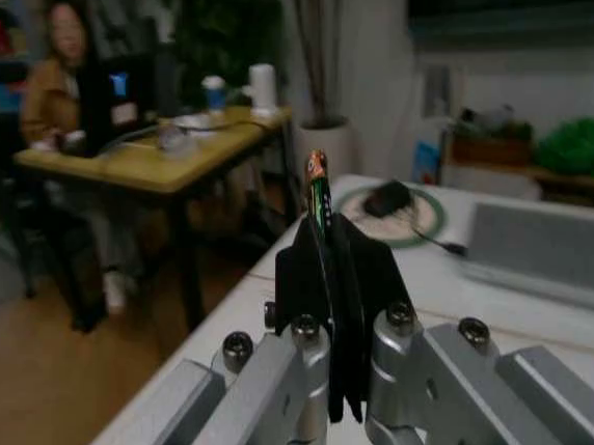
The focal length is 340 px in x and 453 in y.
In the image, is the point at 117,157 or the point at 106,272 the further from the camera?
the point at 106,272

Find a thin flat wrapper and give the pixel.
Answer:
(319, 204)

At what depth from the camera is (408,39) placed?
2.131 meters

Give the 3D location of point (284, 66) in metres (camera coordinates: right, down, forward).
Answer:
(-0.105, -0.920, 2.671)

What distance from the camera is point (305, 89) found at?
2637 millimetres

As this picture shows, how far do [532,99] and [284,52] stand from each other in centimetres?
165.9

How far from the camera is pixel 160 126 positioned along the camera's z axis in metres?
1.479

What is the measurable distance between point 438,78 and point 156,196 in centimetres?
138.8

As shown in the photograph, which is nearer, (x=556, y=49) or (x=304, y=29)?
(x=556, y=49)

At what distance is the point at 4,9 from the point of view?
1.932m

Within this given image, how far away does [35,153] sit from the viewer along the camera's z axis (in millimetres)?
1425

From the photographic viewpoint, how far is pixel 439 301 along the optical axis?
46.8 cm

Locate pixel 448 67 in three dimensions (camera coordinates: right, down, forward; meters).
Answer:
(0.735, -0.565, 1.664)

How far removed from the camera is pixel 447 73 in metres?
1.671

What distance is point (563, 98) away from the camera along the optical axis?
1828 millimetres

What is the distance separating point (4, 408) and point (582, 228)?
2009 mm

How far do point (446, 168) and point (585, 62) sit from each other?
74.7 cm

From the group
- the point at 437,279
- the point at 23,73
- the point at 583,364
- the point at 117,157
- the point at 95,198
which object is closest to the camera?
the point at 583,364
